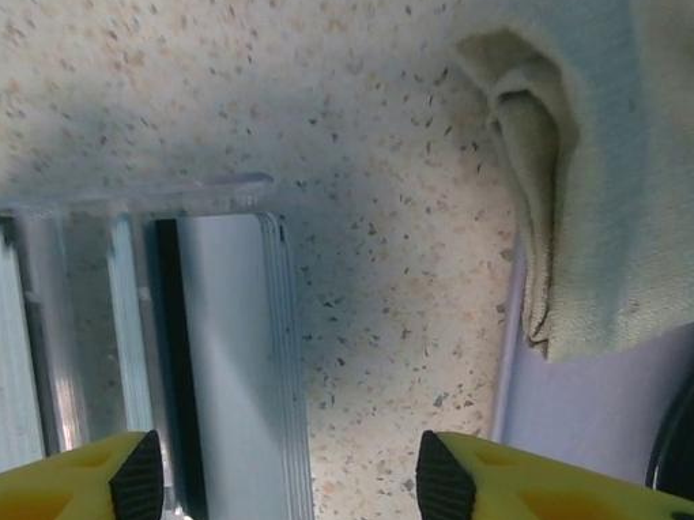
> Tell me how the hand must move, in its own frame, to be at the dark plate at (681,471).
right: 4.4 inches, down: 1.9 inches, forward: 1.6 inches
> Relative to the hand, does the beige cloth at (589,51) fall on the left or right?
right
